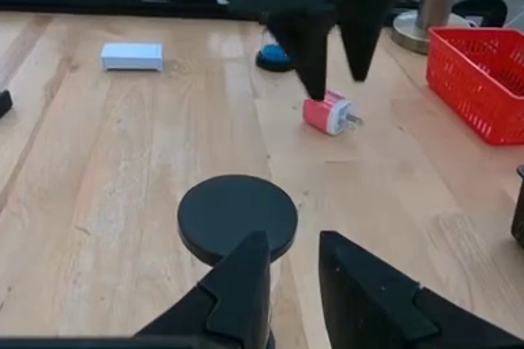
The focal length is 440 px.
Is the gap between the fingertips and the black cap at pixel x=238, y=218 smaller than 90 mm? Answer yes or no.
yes
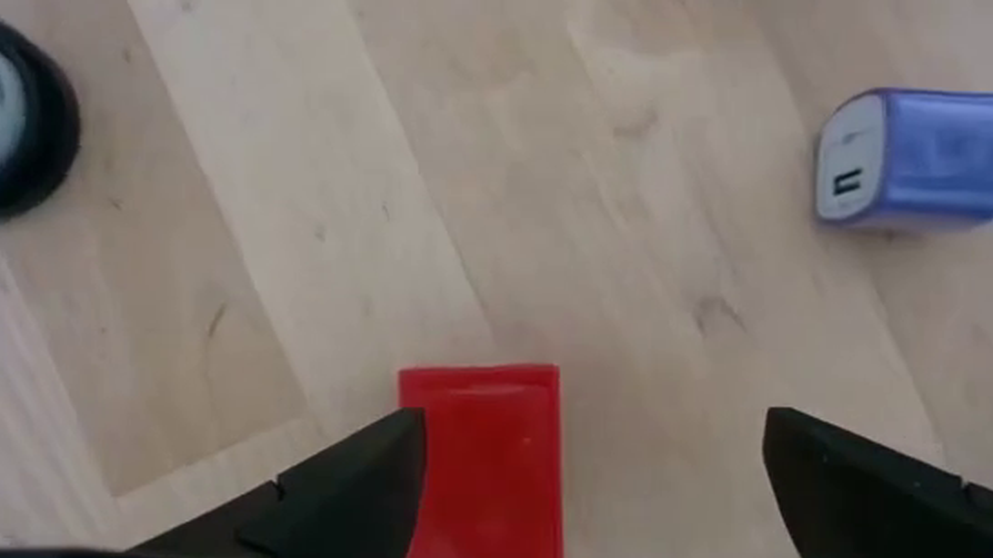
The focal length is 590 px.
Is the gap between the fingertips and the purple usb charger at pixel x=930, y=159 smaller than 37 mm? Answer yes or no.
no
